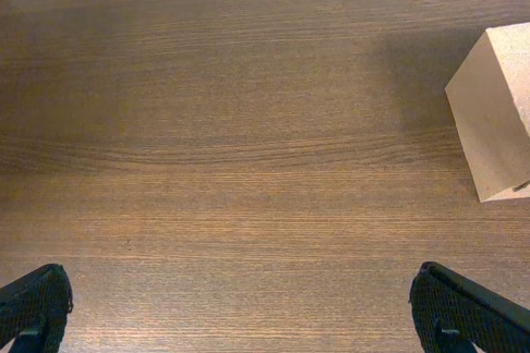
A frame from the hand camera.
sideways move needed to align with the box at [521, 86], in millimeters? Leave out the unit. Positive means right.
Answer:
219
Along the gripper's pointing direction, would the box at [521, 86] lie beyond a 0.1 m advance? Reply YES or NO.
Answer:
YES
